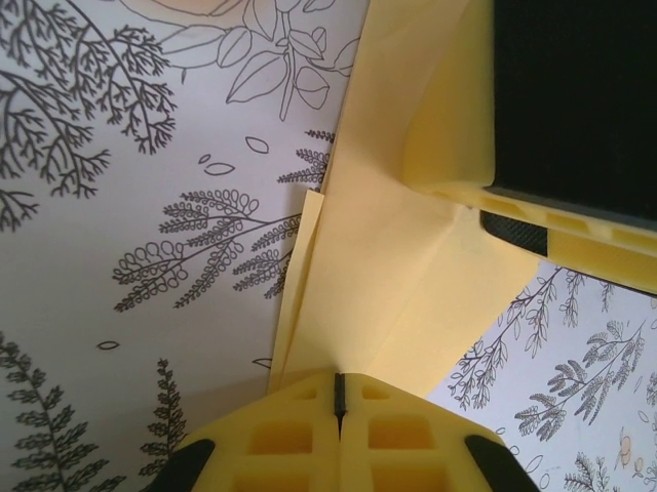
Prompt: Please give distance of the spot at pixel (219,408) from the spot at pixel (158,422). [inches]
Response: 0.5 in

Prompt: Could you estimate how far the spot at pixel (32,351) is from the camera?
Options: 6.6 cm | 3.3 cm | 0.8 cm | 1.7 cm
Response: 6.6 cm

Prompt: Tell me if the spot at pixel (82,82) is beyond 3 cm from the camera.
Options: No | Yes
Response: Yes

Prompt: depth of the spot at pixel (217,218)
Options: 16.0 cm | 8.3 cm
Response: 8.3 cm

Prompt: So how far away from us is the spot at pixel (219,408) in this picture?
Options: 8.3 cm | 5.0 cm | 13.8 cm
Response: 8.3 cm

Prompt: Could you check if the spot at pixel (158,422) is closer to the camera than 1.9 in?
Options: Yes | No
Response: No

